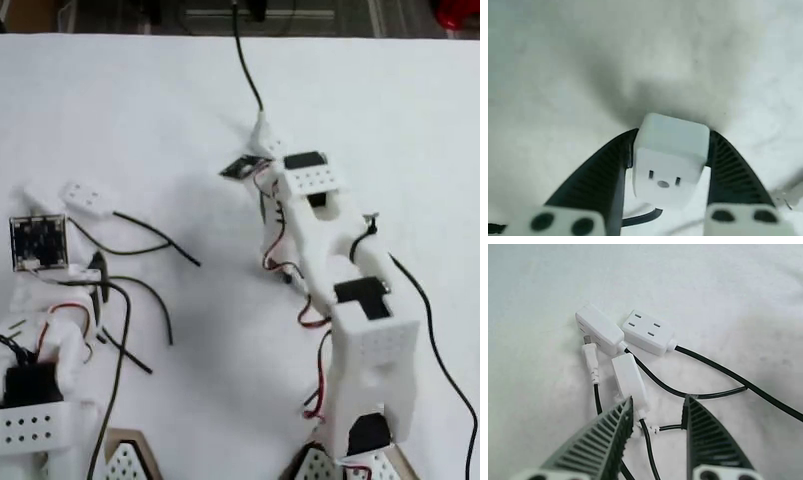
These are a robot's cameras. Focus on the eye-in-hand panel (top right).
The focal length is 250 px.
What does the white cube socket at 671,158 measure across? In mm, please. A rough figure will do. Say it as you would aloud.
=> thirty-two millimetres
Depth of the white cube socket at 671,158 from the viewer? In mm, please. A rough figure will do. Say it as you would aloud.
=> one hundred seven millimetres
